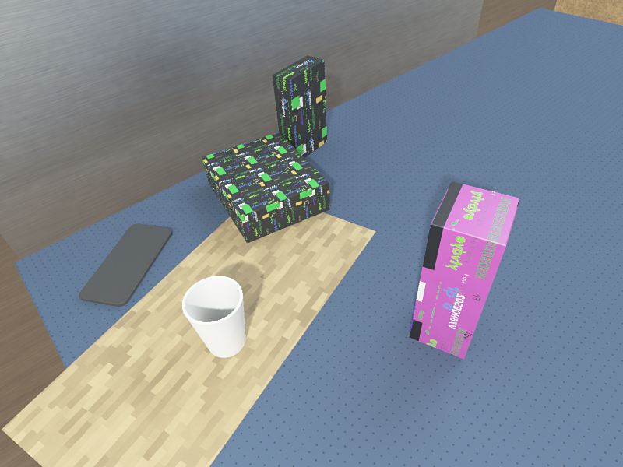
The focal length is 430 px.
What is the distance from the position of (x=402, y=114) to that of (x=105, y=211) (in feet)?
2.272

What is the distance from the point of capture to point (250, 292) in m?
0.609

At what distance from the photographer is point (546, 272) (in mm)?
608

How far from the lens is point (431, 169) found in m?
0.796

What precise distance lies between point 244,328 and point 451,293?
24.8 centimetres

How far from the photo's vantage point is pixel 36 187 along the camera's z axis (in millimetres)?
845

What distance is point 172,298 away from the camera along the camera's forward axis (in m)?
0.608

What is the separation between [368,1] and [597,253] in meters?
0.890

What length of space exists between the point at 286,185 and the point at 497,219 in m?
0.358

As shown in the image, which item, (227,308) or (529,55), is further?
(529,55)

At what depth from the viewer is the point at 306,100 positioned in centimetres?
77.1

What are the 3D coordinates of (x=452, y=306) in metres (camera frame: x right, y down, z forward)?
(0.152, 0.079, 0.468)

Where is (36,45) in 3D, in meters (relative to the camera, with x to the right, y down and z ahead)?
(-0.463, -0.317, 0.729)

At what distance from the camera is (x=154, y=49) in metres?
0.860

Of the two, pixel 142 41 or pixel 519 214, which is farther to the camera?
pixel 142 41

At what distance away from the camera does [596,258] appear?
621 millimetres

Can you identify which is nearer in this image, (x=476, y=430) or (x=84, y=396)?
(x=476, y=430)
